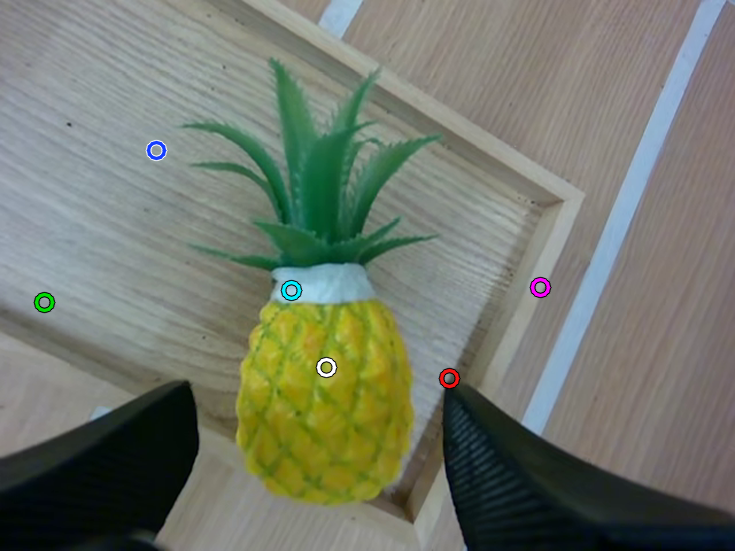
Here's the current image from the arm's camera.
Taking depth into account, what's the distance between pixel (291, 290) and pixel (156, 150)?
Approximately 8.8 centimeters.

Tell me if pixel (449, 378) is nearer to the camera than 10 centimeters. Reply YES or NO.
NO.

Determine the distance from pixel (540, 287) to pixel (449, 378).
That's roughly 5.3 centimeters.

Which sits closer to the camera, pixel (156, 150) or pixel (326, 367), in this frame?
Pixel (326, 367) sits closer.

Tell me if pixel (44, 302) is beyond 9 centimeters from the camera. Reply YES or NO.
YES.

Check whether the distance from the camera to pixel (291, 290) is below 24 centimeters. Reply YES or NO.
YES.

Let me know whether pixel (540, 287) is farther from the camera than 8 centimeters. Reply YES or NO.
YES.

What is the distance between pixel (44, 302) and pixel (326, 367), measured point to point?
I get 11.5 centimeters.

